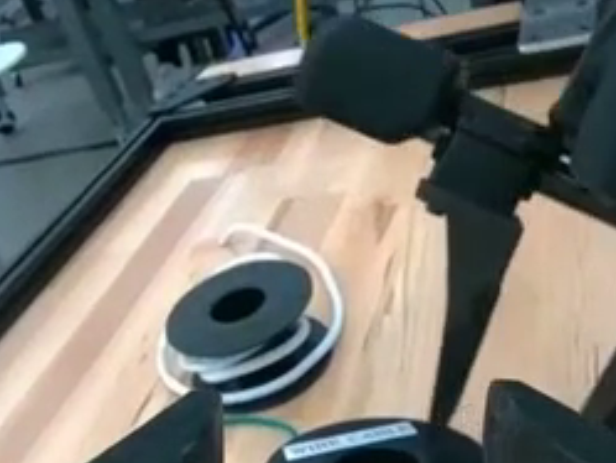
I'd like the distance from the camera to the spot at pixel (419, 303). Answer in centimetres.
37.2 centimetres or so.

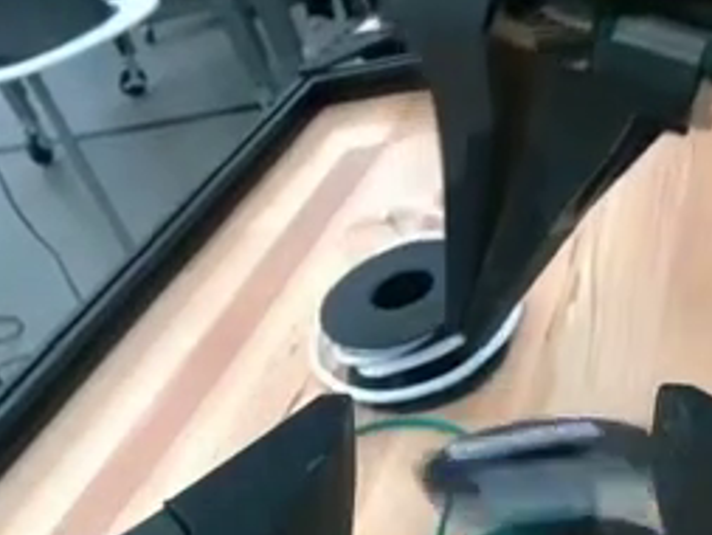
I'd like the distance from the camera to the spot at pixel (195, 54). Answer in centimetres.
395.1 centimetres or so.

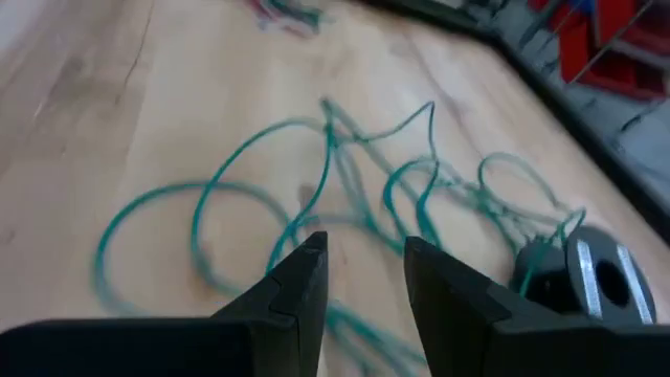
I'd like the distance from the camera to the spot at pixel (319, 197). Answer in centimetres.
20.4 centimetres or so.

